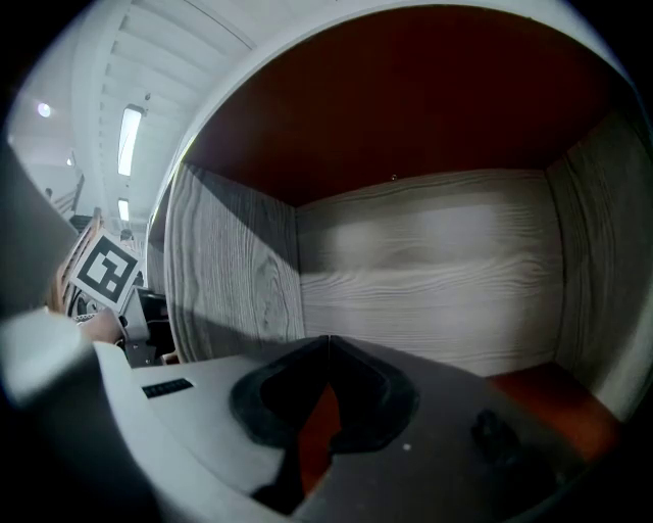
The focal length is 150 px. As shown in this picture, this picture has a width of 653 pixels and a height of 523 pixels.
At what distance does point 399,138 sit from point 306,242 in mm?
136

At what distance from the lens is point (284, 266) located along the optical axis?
0.161 meters

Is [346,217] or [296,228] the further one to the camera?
[296,228]

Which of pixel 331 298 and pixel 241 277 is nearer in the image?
pixel 241 277

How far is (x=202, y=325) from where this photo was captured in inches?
3.16

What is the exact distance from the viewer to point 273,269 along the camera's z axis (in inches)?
5.79

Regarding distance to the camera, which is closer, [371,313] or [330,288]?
[371,313]

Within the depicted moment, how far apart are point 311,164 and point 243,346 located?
0.153 meters

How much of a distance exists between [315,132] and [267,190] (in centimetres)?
8.0

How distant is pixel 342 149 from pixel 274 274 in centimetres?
12.3

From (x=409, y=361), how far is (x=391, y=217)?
11.8cm

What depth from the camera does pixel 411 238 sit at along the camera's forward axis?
12.9 centimetres

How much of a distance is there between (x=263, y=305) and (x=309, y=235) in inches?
3.63

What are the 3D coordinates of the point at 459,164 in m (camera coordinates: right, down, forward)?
(0.115, -0.085, 0.098)

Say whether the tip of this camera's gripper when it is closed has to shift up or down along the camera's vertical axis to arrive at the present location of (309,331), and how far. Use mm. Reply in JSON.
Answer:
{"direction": "down", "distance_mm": 32}

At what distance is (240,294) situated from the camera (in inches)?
4.36

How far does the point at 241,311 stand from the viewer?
109mm

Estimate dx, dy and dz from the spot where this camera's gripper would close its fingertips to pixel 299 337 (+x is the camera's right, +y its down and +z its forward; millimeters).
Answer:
(-28, 36, 62)

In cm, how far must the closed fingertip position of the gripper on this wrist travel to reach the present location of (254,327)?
5.8

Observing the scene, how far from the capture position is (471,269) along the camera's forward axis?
0.345 feet

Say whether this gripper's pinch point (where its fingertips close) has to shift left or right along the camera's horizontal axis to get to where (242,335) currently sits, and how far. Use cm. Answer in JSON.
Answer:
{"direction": "left", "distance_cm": 6.2}

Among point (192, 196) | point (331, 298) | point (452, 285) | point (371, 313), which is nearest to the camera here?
point (192, 196)

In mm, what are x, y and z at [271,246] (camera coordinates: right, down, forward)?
(-57, -15, 147)

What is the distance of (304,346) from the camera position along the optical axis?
0.091 m

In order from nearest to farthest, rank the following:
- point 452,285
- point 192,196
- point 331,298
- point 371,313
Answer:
1. point 192,196
2. point 452,285
3. point 371,313
4. point 331,298

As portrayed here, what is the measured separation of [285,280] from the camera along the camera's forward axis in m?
0.160

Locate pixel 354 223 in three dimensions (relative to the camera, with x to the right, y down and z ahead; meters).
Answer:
(0.026, -0.039, 0.153)
